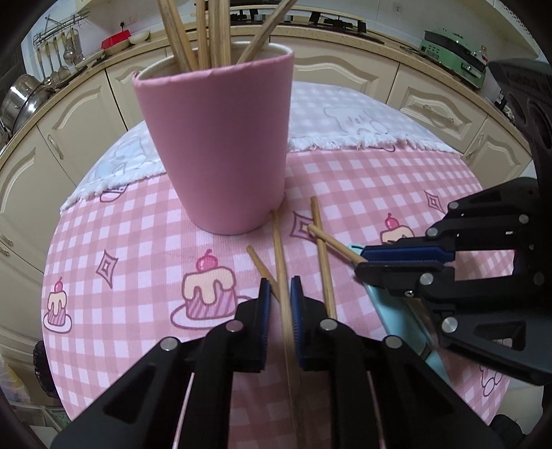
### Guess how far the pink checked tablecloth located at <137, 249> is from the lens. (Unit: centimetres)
Somewhere near 13.6 centimetres.

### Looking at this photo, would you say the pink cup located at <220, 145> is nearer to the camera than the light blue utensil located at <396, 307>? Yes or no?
yes

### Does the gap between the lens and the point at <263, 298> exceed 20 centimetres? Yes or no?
no

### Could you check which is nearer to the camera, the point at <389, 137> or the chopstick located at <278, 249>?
Going with the chopstick located at <278, 249>.

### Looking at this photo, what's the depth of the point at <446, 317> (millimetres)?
I'd estimate 62 millimetres.

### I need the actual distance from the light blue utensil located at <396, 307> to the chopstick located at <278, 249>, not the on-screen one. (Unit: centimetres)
That's roughly 8.9 centimetres.

